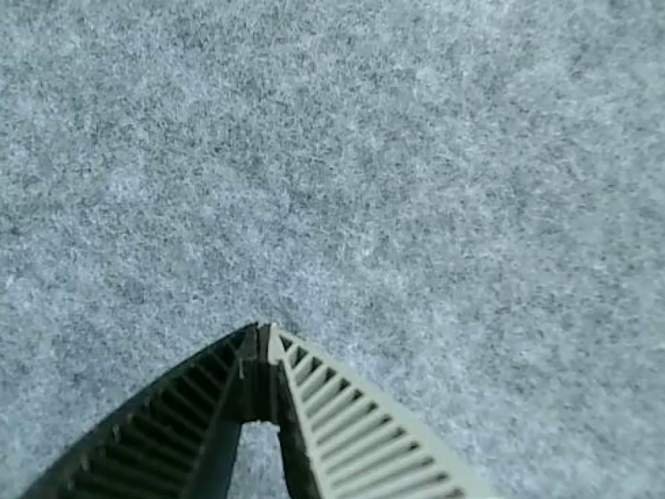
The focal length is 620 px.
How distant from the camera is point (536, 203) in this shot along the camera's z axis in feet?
0.454

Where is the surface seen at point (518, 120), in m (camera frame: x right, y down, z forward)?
(0.041, -0.028, 0.140)

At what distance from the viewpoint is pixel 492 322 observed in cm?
13.5

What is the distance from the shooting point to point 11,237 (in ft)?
0.426

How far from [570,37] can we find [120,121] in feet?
0.336

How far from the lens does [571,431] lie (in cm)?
13.4

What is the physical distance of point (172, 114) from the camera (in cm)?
13.5

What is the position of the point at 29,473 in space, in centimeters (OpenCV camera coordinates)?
(-6.2, 4.6, 12.4)

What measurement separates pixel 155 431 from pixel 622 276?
0.101m

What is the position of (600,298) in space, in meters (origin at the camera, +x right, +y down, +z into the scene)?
(0.056, 0.010, 0.137)

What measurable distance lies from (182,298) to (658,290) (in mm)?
101

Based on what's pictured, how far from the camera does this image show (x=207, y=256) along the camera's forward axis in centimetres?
13.2

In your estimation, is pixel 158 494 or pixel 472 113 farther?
pixel 472 113

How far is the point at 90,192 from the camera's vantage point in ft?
0.433

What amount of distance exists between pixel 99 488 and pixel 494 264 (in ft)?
0.296

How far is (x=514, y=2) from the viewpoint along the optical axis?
0.470 feet

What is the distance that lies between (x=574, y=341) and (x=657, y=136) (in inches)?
1.92

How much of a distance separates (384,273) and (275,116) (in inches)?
1.67

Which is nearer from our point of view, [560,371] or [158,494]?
[158,494]

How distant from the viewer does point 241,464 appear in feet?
0.413

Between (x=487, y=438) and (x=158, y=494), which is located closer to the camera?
(x=158, y=494)
